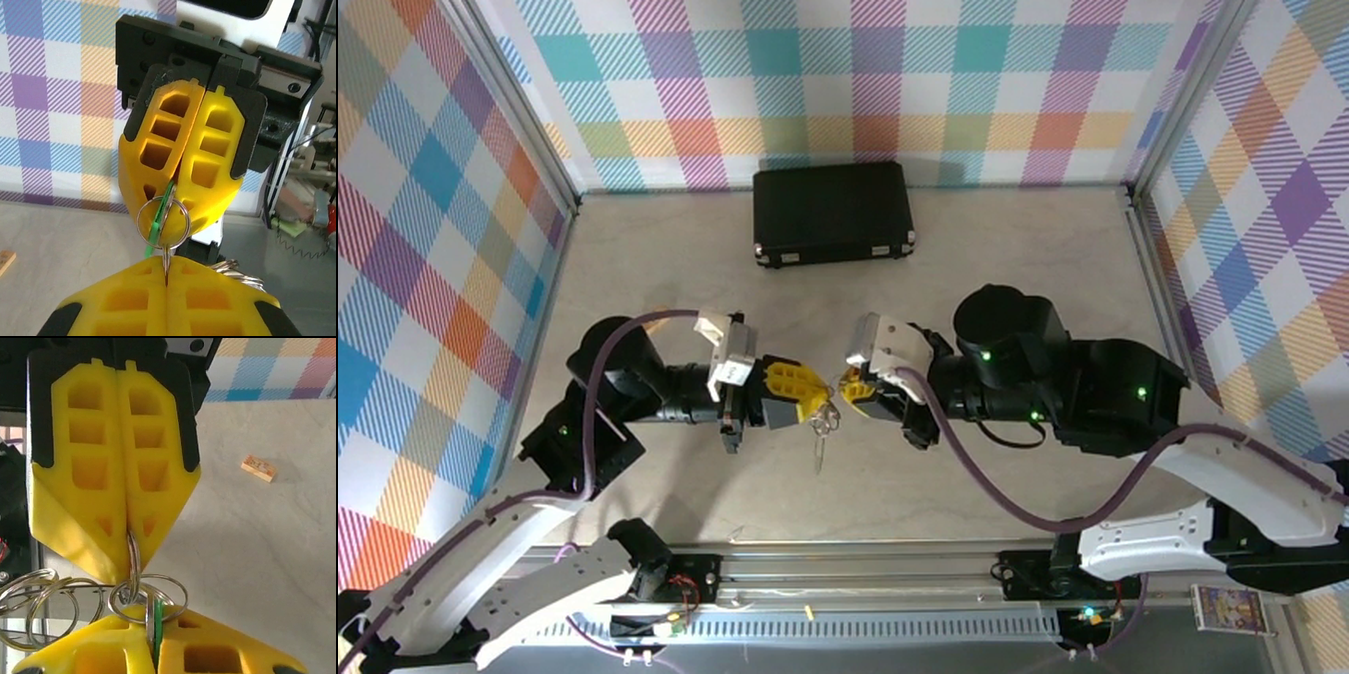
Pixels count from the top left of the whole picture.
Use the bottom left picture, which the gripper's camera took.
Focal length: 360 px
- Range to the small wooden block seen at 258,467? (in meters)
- 0.678m
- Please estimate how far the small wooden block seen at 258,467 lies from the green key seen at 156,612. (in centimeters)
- 62.5cm
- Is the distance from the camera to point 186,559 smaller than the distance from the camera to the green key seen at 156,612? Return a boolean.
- false
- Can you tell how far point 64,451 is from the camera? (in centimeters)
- 9.6cm
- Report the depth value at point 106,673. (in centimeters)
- 7.4cm
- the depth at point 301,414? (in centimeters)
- 81.8cm
